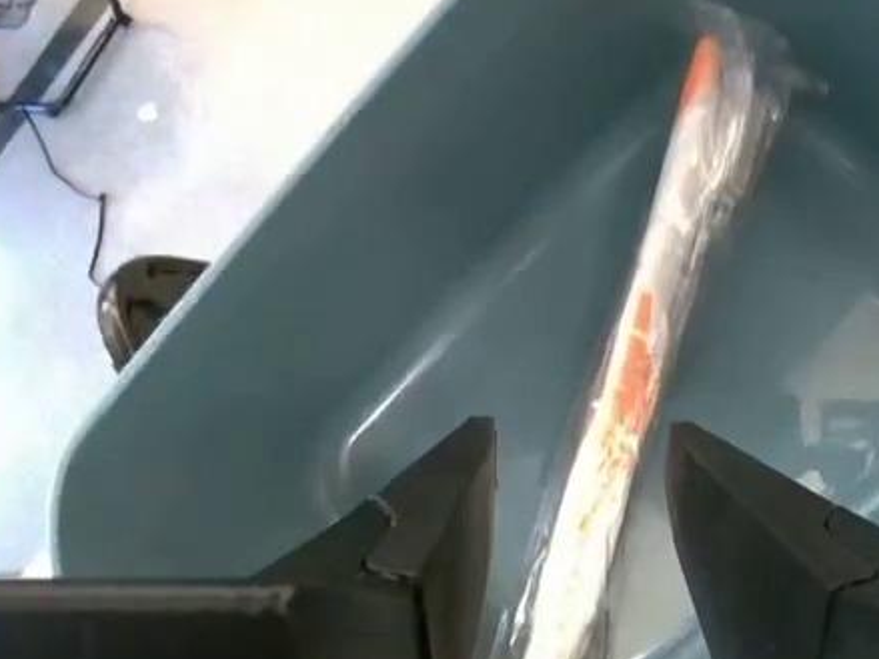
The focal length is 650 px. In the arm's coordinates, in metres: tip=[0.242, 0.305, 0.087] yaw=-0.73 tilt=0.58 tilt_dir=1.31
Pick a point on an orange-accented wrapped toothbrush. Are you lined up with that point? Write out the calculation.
Orange-accented wrapped toothbrush: at (657, 343)
Going straight down, the gripper lands at: (626, 458)
Gap right in the picture ≈ 0.009 m
Gap up in the picture ≈ 0.027 m
Picture right, in the arm's axes = (cos(yaw), sin(yaw)) = (cos(-0.73), sin(-0.73)) = (0.745, -0.667)
Picture up, in the arm's axes = (-sin(yaw), cos(yaw)) = (0.667, 0.745)
Move = gap right × picture right + gap up × picture up = 0.009 × (0.745, -0.667) + 0.027 × (0.667, 0.745) = (0.025, 0.014) m
Goal = tip + move = (0.242, 0.305) + (0.025, 0.014) = (0.267, 0.319) m
Distance to move = √(0.025² + 0.014²) = 0.029 m
Lined up (within 0.02 m)? 0.029 ≥ 0.02, so no
